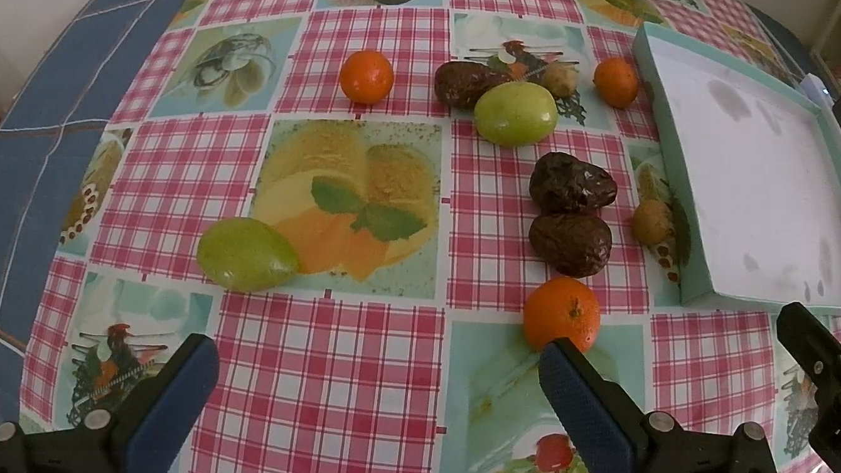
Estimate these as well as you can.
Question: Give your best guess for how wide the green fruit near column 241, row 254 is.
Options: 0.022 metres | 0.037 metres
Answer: 0.037 metres

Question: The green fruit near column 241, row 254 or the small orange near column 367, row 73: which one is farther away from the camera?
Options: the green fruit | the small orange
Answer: the small orange

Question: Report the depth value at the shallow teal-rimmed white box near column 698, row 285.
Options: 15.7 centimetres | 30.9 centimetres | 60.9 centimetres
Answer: 15.7 centimetres

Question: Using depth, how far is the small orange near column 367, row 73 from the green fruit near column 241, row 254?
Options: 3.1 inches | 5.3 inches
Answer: 5.3 inches

